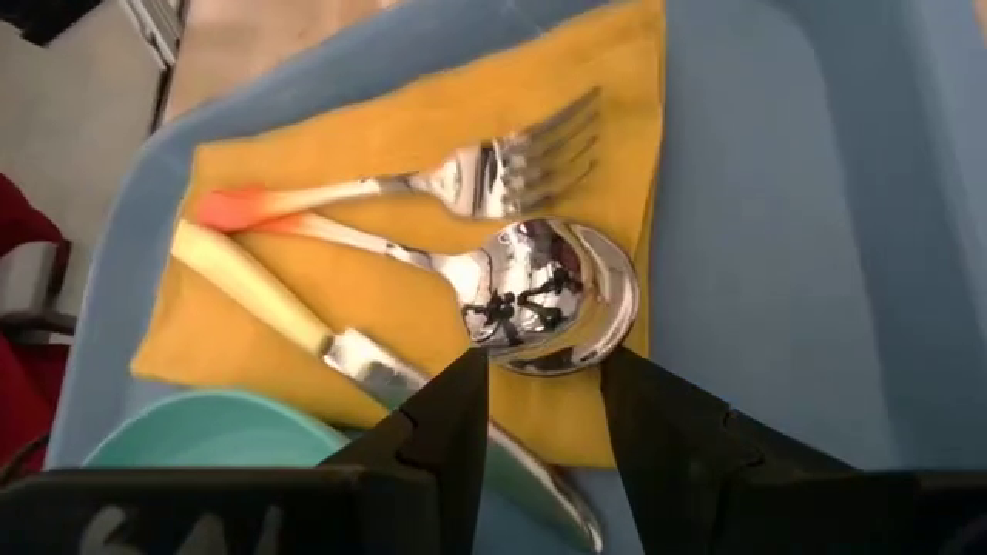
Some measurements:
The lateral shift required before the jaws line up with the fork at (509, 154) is 0.6cm left.
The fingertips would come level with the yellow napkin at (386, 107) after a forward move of 9.8cm.
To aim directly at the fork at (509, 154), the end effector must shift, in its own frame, up.
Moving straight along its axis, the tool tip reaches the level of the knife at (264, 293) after 7.6cm.
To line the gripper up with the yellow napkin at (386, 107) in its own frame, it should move 5.1cm left and 5.1cm up.
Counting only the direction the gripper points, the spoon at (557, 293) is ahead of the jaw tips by 1.8cm.
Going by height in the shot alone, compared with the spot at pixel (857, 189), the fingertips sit lower.
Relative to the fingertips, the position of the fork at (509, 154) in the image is higher.
